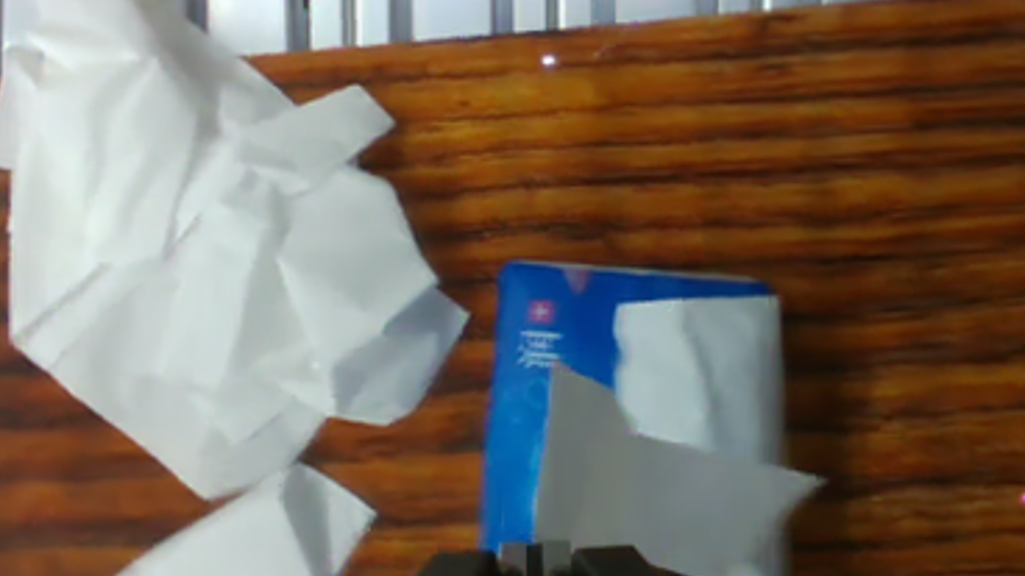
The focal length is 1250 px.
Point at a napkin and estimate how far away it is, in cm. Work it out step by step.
Location: (229, 310)
Endpoints: (3, 71), (417, 400)
Span in the image = sqrt((417 - 3)^2 + (400 - 71)^2) = 529 px
True span: about 20.0 cm
Depth = focal length * true span / span in the image = 1250 * 20.0 / 529 = 47.3 cm
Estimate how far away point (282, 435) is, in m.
0.470
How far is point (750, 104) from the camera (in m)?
0.481
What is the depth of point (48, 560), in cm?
47.2
